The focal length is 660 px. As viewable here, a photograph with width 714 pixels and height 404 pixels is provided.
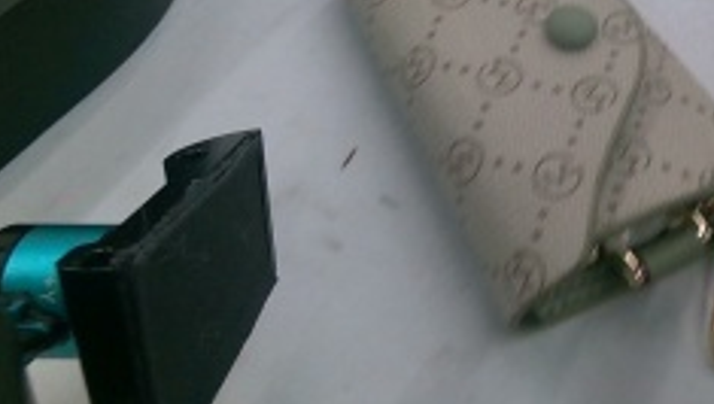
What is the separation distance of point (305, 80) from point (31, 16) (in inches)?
2.23

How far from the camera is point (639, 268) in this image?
0.116 metres

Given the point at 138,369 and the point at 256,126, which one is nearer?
the point at 138,369

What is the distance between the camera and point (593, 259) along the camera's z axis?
11.9cm

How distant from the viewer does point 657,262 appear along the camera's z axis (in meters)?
0.115

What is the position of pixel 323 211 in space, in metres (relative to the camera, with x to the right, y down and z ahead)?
(-0.006, 0.002, 0.143)

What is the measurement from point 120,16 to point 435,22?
0.077 meters

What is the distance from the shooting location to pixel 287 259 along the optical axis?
0.454ft

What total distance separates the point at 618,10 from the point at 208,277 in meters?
0.093

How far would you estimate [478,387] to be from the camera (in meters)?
0.122

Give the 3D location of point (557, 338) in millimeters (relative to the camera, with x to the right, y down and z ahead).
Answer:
(39, 26, 124)

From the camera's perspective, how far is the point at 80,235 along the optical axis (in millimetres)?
85

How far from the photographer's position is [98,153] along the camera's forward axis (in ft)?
0.511

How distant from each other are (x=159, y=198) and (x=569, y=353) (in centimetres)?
8.0

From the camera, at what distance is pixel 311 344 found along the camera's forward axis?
0.129 m

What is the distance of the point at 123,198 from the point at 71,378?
0.047 meters

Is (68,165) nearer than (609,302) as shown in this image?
No

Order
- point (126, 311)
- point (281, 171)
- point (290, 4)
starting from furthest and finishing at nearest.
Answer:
1. point (290, 4)
2. point (281, 171)
3. point (126, 311)

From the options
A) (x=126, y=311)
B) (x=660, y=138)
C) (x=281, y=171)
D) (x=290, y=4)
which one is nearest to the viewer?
(x=126, y=311)

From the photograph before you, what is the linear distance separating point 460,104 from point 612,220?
0.036 m

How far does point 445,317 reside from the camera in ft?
0.423

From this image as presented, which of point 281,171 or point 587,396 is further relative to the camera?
point 281,171

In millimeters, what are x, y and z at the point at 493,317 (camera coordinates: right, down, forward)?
(27, 23, 128)
